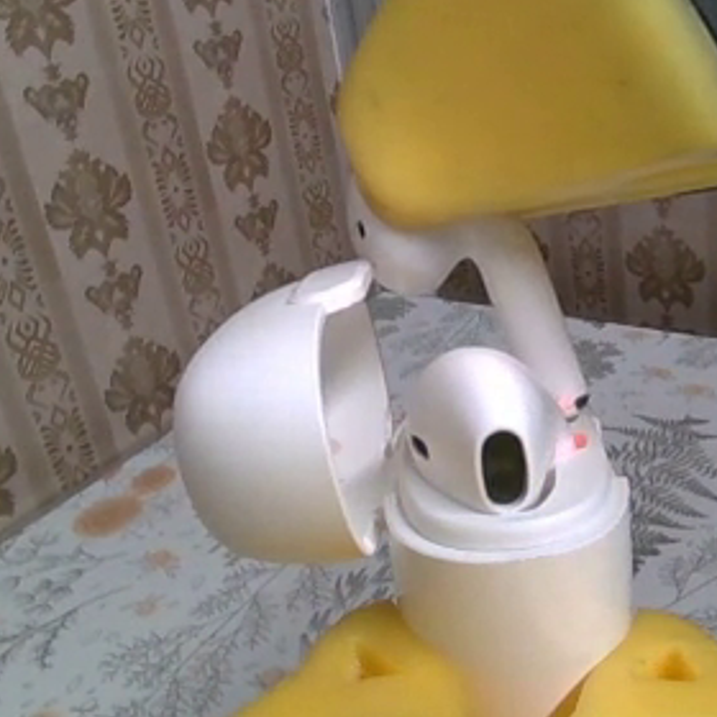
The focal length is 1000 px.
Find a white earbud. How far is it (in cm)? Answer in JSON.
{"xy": [485, 428], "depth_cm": 7.7}
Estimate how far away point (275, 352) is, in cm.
7.8
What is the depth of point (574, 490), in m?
0.080
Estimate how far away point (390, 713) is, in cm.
7.0
